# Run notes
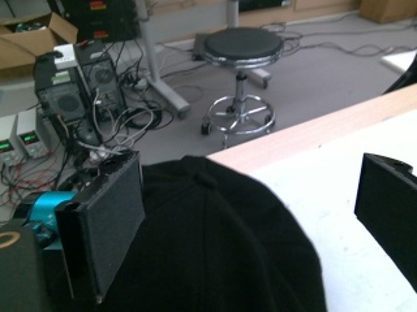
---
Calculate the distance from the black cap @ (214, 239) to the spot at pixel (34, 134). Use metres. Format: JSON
{"estimate_m": 1.39}
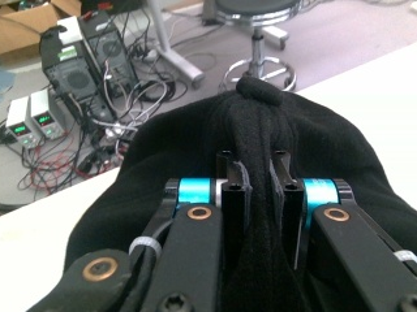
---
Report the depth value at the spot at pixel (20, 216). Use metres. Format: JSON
{"estimate_m": 0.30}
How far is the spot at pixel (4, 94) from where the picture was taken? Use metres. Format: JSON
{"estimate_m": 1.73}
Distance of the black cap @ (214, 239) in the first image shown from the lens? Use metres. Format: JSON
{"estimate_m": 0.18}
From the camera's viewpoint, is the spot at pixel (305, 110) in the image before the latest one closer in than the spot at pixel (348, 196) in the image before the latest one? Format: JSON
{"estimate": false}
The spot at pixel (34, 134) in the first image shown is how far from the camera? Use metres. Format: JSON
{"estimate_m": 1.32}
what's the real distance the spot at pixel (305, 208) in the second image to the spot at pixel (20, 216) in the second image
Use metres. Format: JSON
{"estimate_m": 0.32}
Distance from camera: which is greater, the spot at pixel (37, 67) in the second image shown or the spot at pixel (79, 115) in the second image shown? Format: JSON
{"estimate": "spot at pixel (37, 67) in the second image shown"}
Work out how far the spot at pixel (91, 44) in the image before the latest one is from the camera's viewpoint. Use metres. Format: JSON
{"estimate_m": 1.54}
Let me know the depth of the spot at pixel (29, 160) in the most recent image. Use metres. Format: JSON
{"estimate_m": 1.31}
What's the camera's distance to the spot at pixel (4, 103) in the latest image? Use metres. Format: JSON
{"estimate_m": 1.66}
